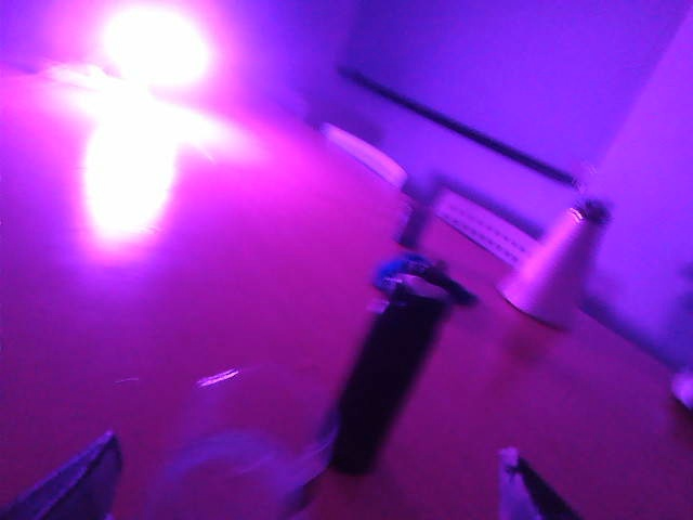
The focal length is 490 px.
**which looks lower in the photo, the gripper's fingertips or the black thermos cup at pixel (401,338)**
the gripper's fingertips

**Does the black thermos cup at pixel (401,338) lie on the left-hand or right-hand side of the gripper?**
right

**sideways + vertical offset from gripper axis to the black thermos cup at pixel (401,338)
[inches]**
right 1.8 / down 7.6

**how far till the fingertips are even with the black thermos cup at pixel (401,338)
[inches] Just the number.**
11.2

